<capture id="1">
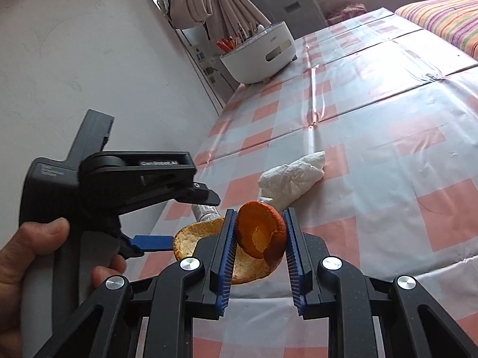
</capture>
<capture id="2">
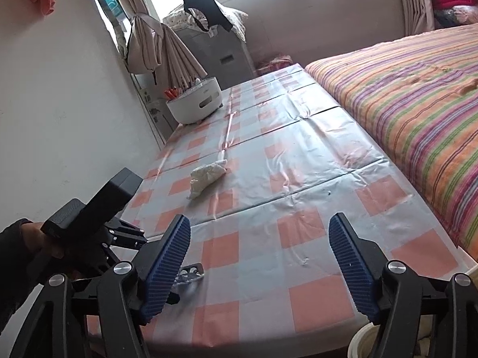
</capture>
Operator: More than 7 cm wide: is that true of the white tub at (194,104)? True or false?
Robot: True.
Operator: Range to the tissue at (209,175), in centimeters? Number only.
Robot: 45.6
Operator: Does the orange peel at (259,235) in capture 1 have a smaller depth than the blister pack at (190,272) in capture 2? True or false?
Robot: True.
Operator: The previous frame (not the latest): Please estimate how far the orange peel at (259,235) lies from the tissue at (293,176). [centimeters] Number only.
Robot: 12.9
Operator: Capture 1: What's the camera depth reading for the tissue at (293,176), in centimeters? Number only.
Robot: 23.5
